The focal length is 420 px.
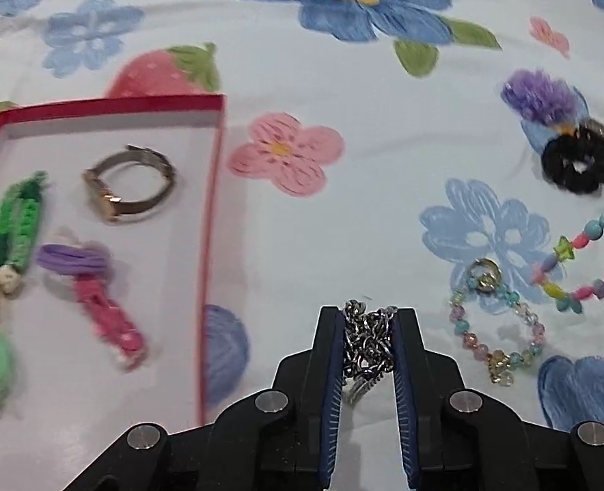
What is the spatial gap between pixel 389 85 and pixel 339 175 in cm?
12.0

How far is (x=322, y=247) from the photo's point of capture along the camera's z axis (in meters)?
0.253

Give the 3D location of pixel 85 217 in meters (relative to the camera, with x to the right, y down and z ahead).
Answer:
(-0.145, -0.016, 0.253)

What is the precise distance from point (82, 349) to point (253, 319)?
3.86 inches

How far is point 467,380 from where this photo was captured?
0.205 metres

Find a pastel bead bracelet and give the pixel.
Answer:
(499, 361)

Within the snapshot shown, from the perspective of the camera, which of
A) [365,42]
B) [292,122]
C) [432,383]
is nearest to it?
[432,383]

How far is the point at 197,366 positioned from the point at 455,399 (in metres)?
0.139

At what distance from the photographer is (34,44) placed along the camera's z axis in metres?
0.336

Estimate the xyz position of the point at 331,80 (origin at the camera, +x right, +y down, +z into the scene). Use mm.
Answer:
(22, -141, 341)

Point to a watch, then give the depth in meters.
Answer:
(130,185), 0.270 meters

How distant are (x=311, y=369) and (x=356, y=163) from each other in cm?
22.1

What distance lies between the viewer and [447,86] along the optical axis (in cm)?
36.0

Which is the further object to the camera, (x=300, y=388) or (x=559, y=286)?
(x=559, y=286)

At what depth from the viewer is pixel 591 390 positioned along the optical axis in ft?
0.653

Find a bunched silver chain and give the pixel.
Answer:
[366, 351]

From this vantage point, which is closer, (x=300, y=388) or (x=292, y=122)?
(x=300, y=388)

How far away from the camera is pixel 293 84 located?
0.335 m

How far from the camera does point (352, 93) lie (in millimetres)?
336

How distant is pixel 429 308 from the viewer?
0.234m

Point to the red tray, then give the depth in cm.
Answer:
(158, 277), 23.3 cm
